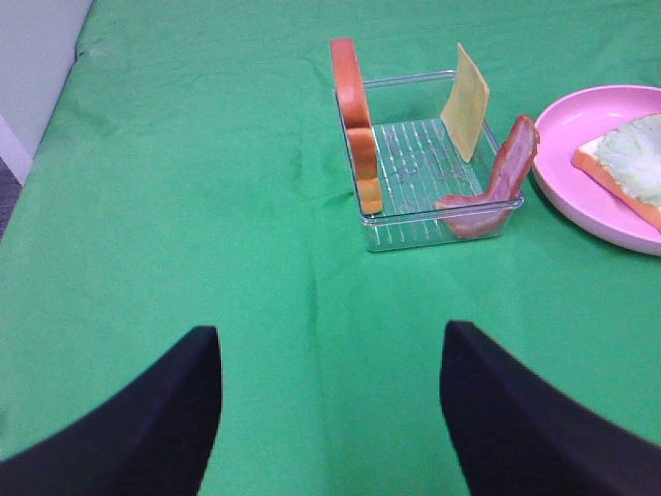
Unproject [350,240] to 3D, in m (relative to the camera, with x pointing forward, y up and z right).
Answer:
(0.456, -0.013, 0.020)

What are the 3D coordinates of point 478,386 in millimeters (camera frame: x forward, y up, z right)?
(96, -30, 28)

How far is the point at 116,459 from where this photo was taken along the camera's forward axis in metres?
0.067

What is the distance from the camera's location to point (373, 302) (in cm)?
41.2

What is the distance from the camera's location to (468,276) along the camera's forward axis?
1.388 ft

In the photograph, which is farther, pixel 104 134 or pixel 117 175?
pixel 104 134

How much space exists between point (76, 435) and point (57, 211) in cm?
48.6

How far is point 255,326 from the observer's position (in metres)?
0.405

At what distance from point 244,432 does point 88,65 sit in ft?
1.775

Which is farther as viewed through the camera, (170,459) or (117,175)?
(117,175)

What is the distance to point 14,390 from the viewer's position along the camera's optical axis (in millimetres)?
382

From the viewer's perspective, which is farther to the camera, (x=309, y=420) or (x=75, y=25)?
(x=75, y=25)

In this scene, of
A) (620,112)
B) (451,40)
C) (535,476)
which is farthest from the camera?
(451,40)

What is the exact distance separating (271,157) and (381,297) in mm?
205

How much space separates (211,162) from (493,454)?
48.2cm

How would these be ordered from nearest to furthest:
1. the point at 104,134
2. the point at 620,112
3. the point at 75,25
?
the point at 620,112 → the point at 104,134 → the point at 75,25

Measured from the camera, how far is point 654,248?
0.407 meters

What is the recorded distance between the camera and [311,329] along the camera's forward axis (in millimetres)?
400

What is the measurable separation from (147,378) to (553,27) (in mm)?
716

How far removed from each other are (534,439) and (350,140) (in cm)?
34.5

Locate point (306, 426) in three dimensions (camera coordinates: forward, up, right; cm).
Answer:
(35.1, -13.8, -1.5)

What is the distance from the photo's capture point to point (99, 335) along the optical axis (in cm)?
40.8

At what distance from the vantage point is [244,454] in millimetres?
342
